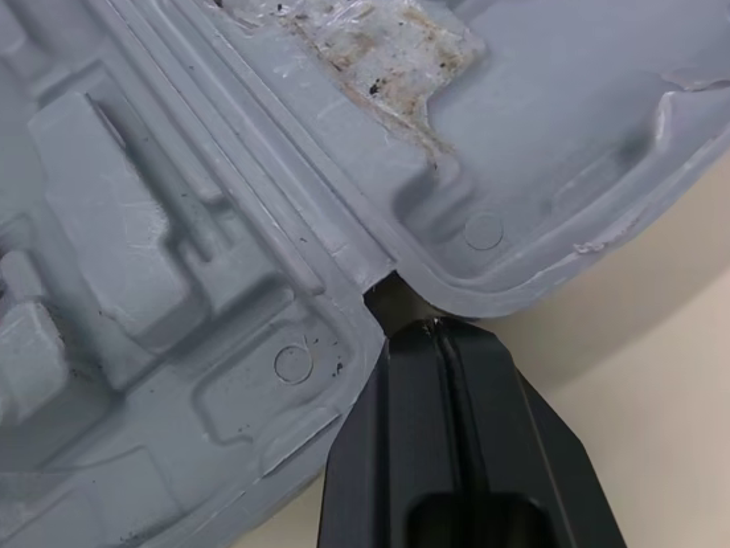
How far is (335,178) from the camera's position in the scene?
0.101 meters

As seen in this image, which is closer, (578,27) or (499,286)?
(499,286)

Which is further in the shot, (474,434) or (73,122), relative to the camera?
(73,122)

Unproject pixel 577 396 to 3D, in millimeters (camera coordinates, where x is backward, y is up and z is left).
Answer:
(-104, -25, -43)

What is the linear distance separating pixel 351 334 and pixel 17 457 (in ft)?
0.254

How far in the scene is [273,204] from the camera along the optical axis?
0.342 feet

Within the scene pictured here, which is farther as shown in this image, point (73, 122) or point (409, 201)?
point (73, 122)

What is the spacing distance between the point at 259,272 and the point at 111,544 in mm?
62

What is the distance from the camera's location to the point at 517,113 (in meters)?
0.113

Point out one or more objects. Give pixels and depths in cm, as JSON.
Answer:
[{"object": "open grey tool case", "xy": [154, 204], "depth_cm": 11.0}]

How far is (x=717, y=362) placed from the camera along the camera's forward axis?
0.342 ft

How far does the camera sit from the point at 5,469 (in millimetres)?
109

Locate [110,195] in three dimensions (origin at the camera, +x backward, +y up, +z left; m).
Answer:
(-0.114, 0.017, 0.055)

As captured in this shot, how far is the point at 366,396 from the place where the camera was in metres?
0.072

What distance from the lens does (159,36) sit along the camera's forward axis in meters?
0.125

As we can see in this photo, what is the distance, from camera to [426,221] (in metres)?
0.103

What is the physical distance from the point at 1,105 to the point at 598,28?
15.1cm

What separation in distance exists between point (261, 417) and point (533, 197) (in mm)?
71
